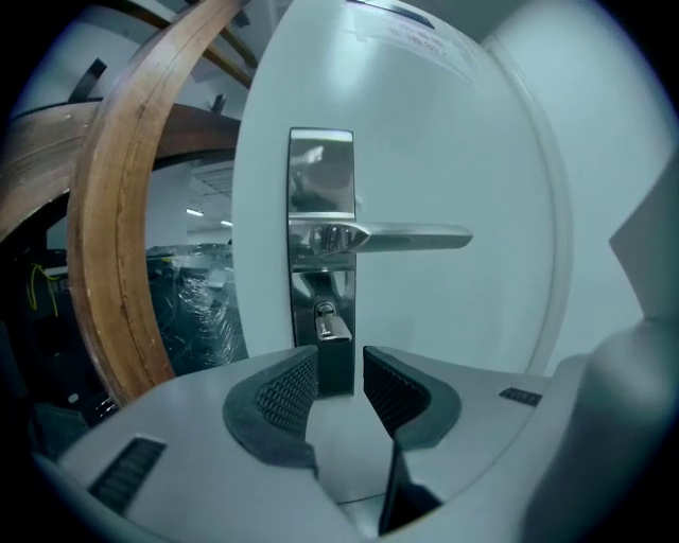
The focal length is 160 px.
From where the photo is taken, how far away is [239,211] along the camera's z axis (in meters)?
0.117

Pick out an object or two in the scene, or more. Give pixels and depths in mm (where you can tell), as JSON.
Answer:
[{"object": "small metal key", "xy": [331, 325], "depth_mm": 136}, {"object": "steel lock plate", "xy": [319, 245], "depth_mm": 135}, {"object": "lever handle", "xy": [408, 235]}]

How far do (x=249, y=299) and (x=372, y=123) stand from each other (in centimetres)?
21.1

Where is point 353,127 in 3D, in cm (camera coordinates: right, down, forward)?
(1.2, -13.9, 12.5)

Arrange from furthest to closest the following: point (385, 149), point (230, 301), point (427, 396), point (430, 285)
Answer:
point (230, 301), point (430, 285), point (385, 149), point (427, 396)

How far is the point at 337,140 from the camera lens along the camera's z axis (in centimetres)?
12.2

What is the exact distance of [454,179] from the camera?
16.0 cm

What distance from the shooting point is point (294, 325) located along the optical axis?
0.443 feet

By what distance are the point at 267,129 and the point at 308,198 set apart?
81mm

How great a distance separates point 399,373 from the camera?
0.070 m

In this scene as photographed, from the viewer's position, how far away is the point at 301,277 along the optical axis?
13.0 cm

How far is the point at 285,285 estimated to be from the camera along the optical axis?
13.1 cm

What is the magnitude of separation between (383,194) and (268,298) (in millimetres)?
142

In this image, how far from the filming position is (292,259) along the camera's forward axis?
0.415 ft

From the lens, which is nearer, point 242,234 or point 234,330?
point 242,234

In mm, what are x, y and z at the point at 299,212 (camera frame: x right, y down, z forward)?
(-34, -46, 123)

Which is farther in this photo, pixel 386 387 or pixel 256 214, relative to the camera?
pixel 256 214

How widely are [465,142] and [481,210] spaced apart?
0.340 ft
